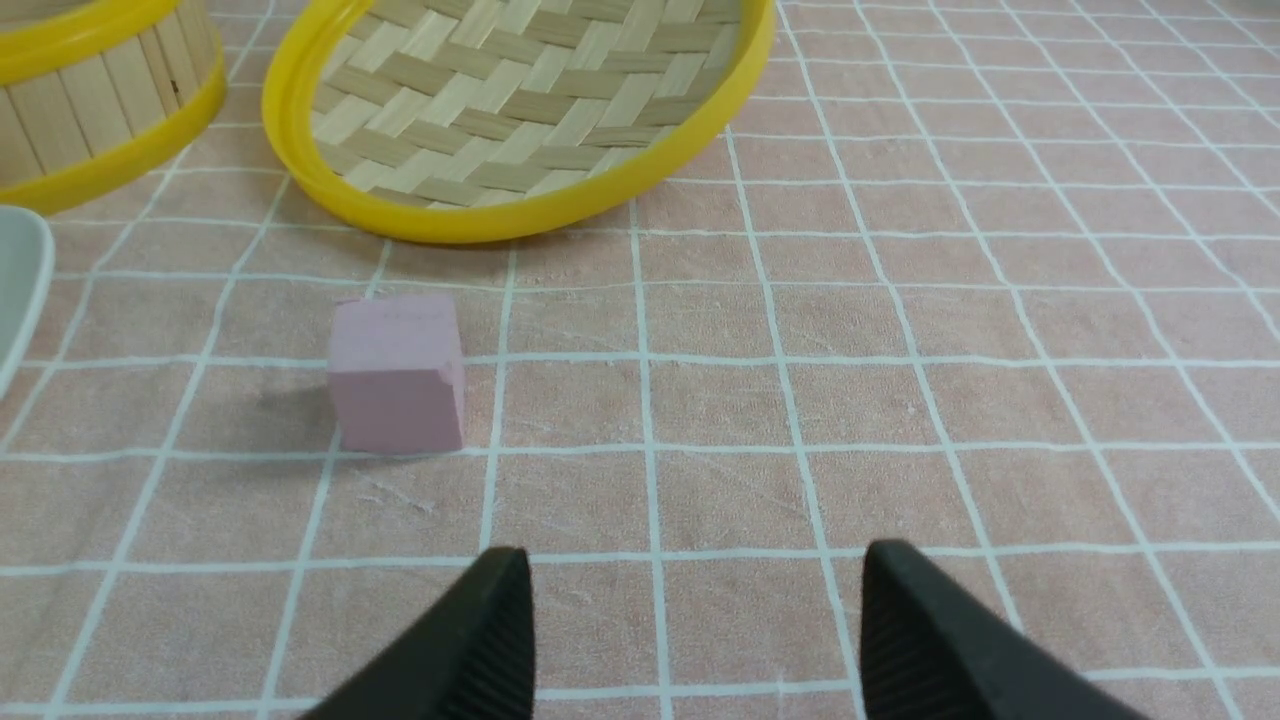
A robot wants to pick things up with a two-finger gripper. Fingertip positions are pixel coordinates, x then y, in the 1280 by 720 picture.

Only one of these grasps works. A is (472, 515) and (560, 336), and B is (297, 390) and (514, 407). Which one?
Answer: B

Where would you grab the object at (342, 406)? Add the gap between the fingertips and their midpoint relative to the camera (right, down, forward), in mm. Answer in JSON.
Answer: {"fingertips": [[309, 404], [499, 391]], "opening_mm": 57, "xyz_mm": [-79, 7, 282]}

